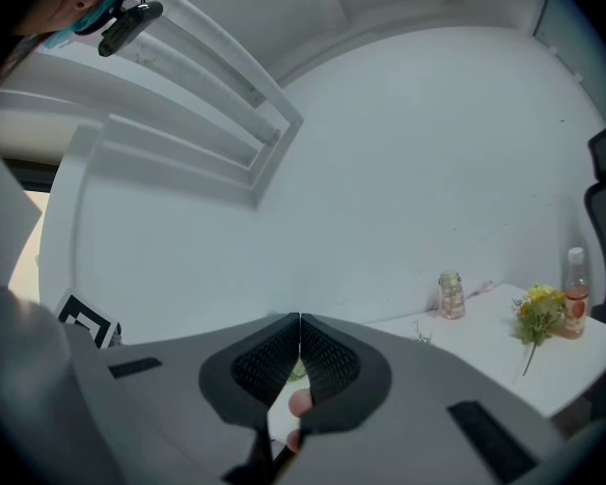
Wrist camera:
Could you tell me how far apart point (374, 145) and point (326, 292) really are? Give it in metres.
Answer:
0.797 m or so.
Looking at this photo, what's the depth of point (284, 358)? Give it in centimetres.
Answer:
The camera is 9.0 cm from point (284, 358).
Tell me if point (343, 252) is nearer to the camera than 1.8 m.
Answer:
Yes.
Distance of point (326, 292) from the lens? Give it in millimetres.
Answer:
Somewhere near 801 mm.
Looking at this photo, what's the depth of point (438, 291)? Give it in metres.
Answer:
It's 0.549 m away.
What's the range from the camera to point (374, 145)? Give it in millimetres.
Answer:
Its depth is about 680 mm.
